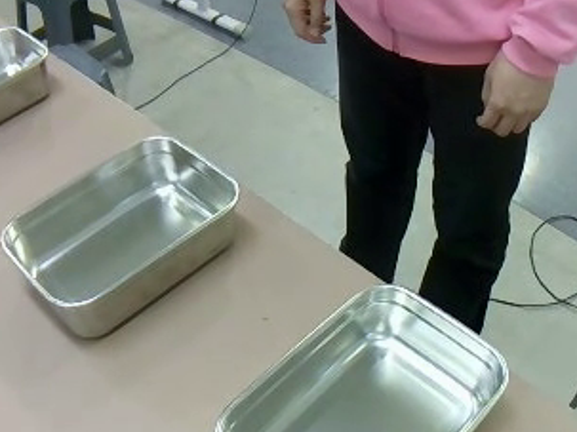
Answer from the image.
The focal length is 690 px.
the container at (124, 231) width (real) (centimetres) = 18.7
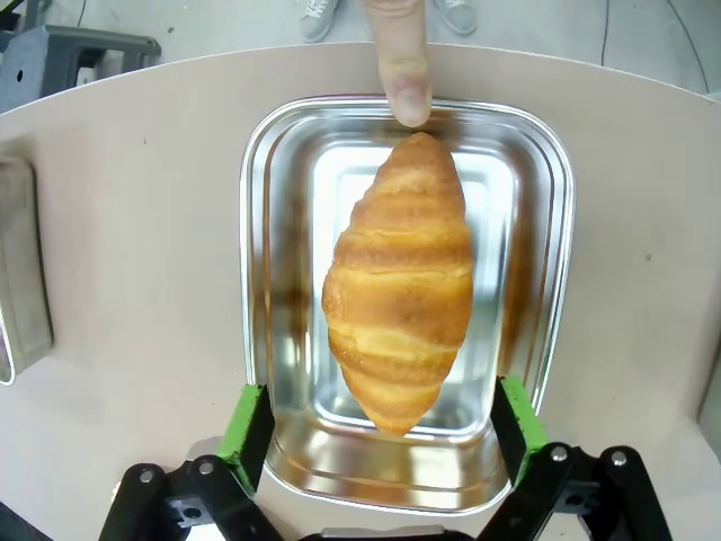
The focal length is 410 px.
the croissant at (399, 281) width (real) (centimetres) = 6.3
